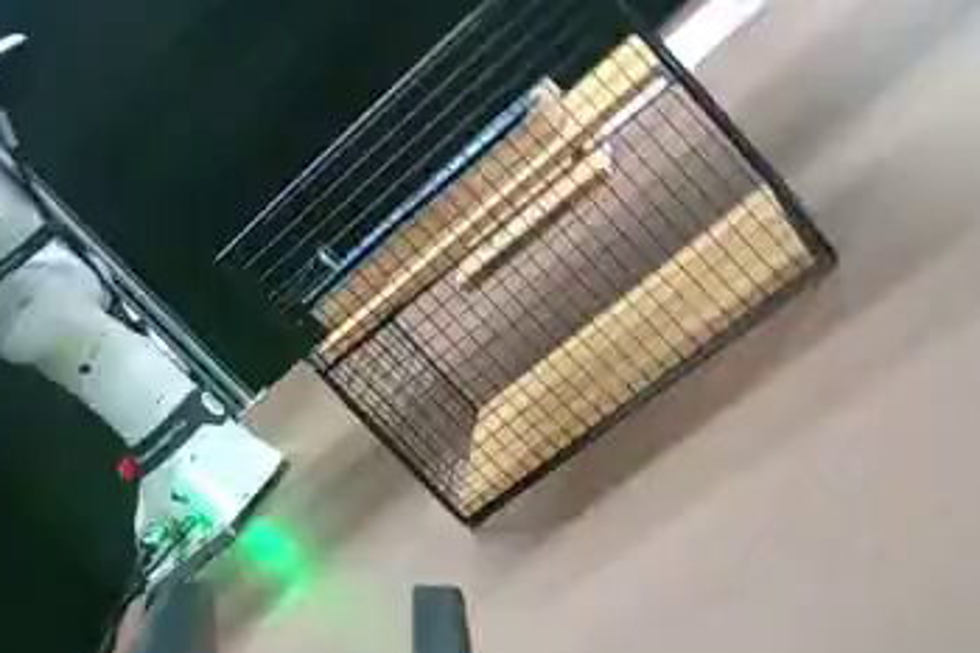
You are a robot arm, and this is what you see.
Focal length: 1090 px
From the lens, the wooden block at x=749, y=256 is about 722 millimeters away.
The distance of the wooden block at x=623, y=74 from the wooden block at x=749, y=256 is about 153 millimeters.
